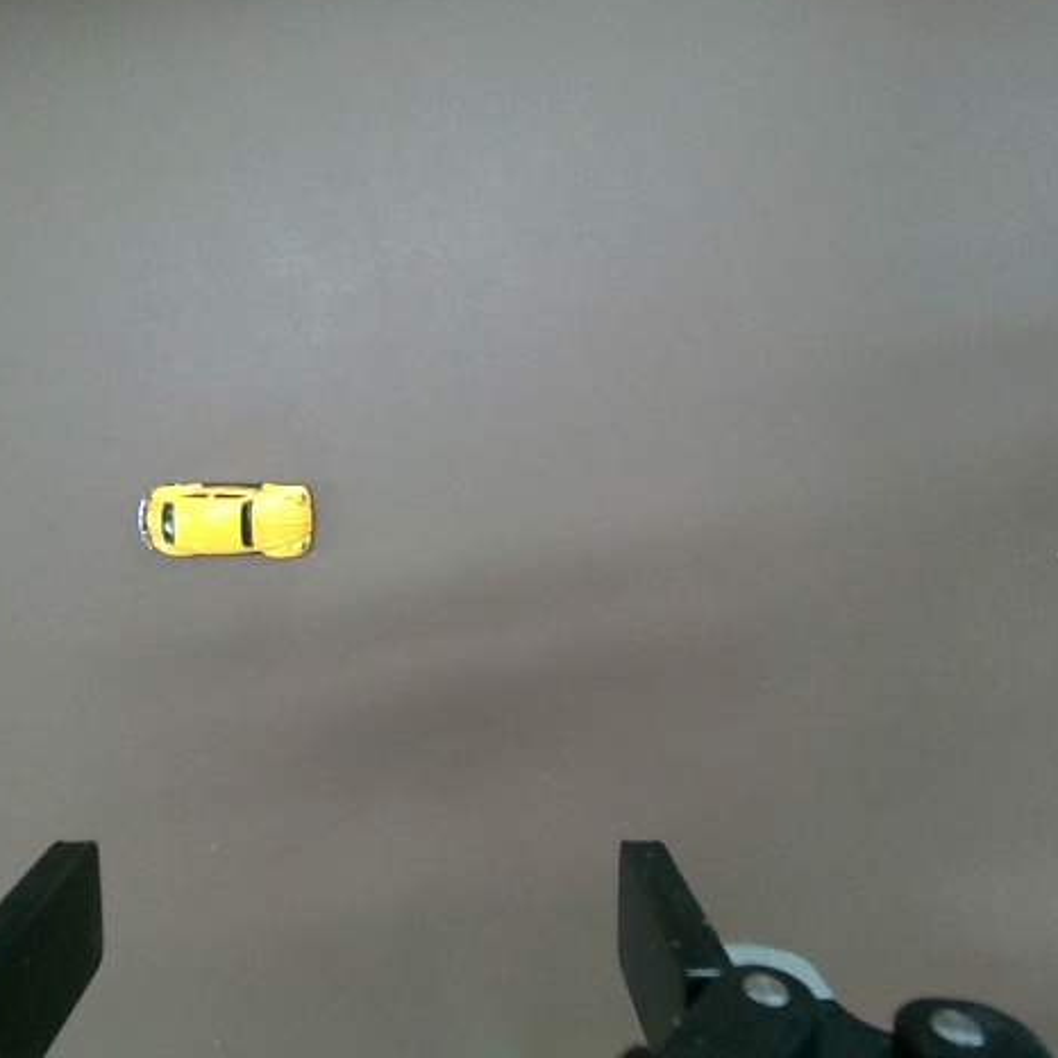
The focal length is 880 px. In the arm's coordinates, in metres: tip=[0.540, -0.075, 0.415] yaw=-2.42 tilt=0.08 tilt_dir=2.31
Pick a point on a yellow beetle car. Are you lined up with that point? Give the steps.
Yellow beetle car: pixel (187, 518)
Spot straight below the gripper: (401, 508)
Error right in the image ≈ -0.133 m
Error up in the image ≈ 0.003 m
Image right, in the arm's axes = (cos(yaw), sin(yaw)) = (cos(-2.42), sin(-2.42)) = (-0.751, -0.661)
Image up, in the arm's axes = (-sin(yaw), cos(yaw)) = (0.661, -0.751)
Move = error right × image right + error up × image up = -0.133 × (-0.751, -0.661) + 0.003 × (0.661, -0.751) = (0.102, 0.086) m
Target = tip + move = (0.540, -0.075) + (0.102, 0.086) = (0.642, 0.011) m
Length of the move = √(0.102² + 0.086²) = 0.133 m
Lined up (within 0.02 m)? 0.133 ≥ 0.02, so no
